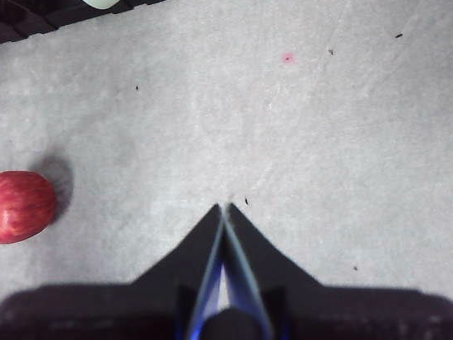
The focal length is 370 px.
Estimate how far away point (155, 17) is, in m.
0.388
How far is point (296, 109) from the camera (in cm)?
32.4
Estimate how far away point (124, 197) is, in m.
0.382
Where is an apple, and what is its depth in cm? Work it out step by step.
Position in the image: (13, 202)
Endpoints: (3, 172), (25, 238)
Span in pixels = √((25 - 3)² + (238 - 172)²) = 70 px
Actual span ≈ 7.0 cm
Depth = focal length · actual span / span in pixels = 370 · 7.0 / 70 = 37.0 cm
